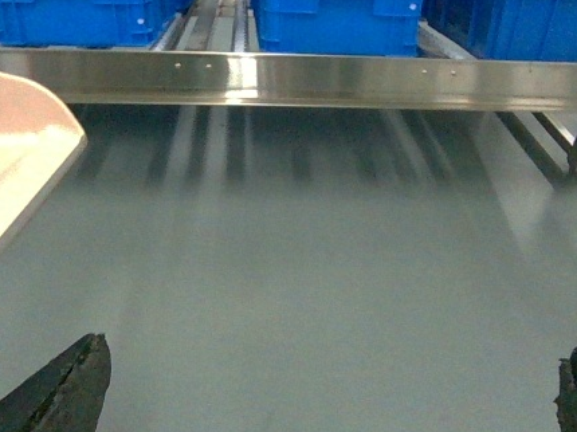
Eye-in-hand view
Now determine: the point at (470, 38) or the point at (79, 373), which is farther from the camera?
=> The point at (470, 38)
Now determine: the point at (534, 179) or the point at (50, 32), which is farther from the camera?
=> The point at (534, 179)
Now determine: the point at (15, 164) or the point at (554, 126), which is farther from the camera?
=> The point at (554, 126)
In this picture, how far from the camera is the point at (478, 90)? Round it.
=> 107 cm
